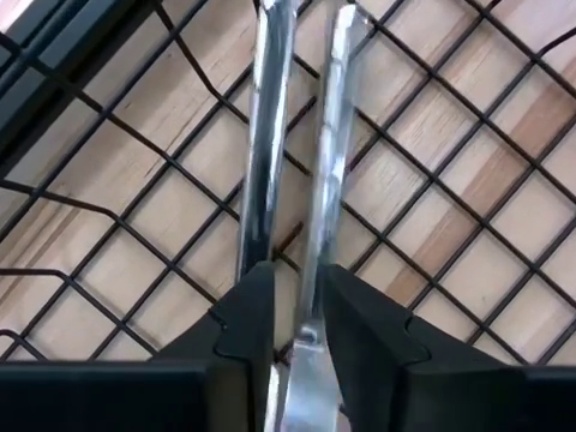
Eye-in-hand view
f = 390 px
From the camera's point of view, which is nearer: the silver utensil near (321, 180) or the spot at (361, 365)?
The spot at (361, 365).
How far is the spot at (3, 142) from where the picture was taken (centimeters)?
The camera is 11.9 cm from the spot at (3, 142).
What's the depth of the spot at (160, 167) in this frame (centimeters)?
It's about 13.6 cm away.
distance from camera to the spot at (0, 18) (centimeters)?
Approximately 12.1 cm.
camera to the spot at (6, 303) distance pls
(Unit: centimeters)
Maybe 13.2 cm.
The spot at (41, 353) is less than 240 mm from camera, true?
yes
